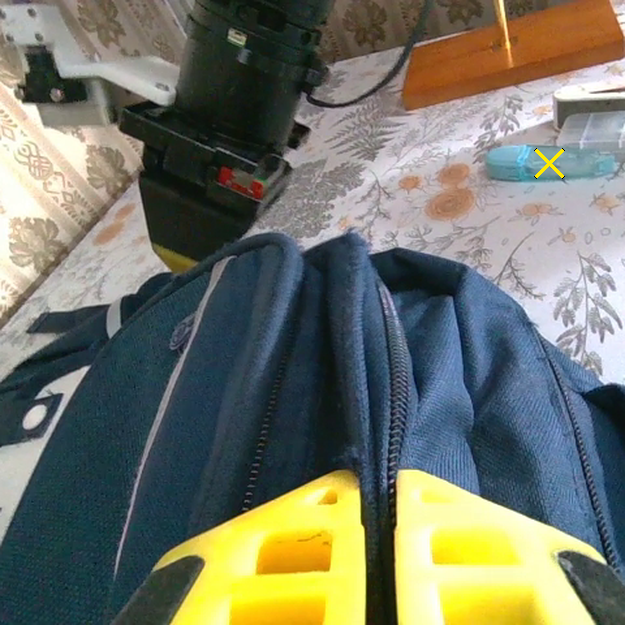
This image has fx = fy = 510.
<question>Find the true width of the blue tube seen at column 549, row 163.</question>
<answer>2.6 centimeters</answer>
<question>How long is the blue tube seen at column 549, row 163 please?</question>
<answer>9.4 centimeters</answer>
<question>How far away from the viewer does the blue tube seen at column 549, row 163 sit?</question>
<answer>37.4 centimeters</answer>
